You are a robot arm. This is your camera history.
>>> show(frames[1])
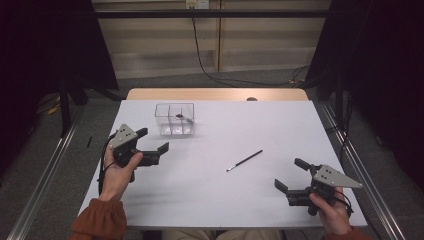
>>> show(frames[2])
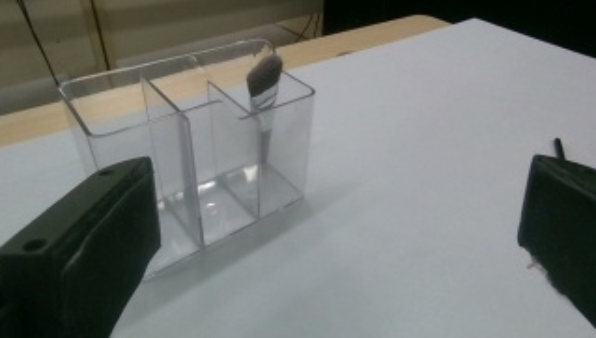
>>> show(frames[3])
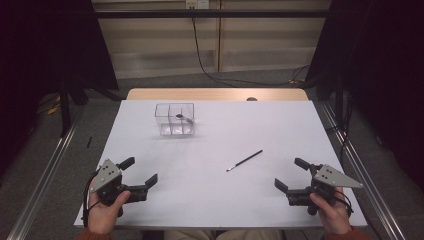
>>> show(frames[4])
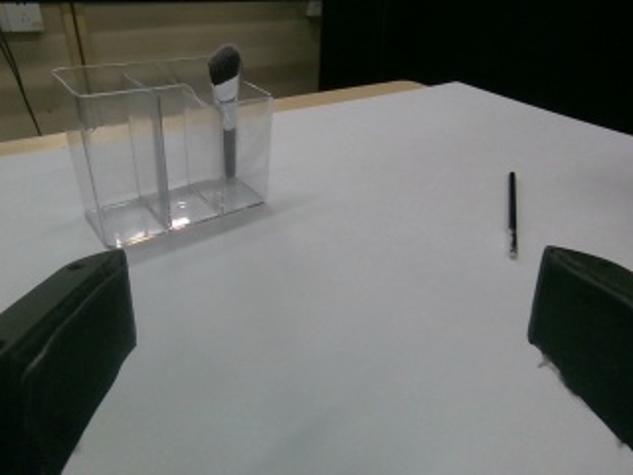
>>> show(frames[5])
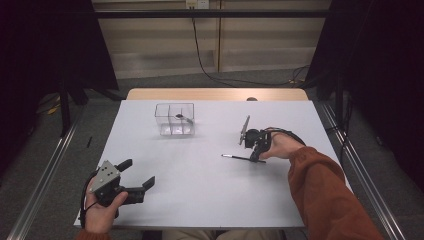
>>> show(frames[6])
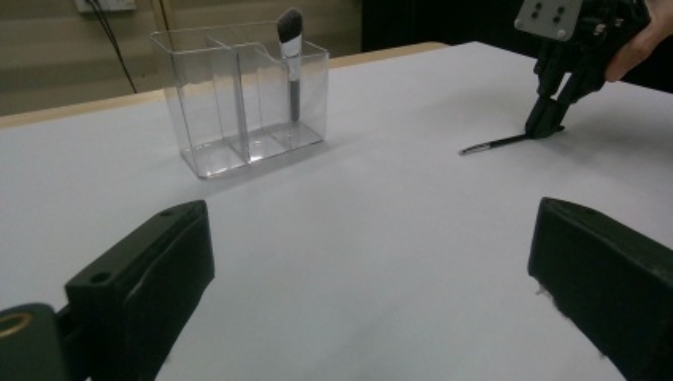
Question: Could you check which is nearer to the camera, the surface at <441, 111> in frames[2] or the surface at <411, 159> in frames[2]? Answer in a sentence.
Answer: In the depth comparison of the surface at <441, 111> in frames[2] and the surface at <411, 159> in frames[2], the closer one is the surface at <411, 159> in frames[2].

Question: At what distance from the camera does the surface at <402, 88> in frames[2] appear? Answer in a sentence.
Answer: The scene depth at the surface at <402, 88> in frames[2] is 43.6 cm.

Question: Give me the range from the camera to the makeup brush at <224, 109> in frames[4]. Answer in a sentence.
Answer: Measured from the camera, the makeup brush at <224, 109> in frames[4] is 27.2 cm away.

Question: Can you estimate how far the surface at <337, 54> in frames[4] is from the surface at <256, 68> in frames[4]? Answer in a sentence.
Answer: The surface at <256, 68> in frames[4] and the surface at <337, 54> in frames[4] sit about 43.7 cm from each other.

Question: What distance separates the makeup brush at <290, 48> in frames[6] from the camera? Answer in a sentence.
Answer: The estimated depth of the makeup brush at <290, 48> in frames[6] from the camera is 26.2 cm.

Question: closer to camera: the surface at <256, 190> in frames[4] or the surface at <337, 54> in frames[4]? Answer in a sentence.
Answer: Looking at the surface at <256, 190> in frames[4] and the surface at <337, 54> in frames[4], the camera sits closer to the surface at <256, 190> in frames[4].

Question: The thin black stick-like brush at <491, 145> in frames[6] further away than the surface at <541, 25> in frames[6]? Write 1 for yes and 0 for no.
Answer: 1

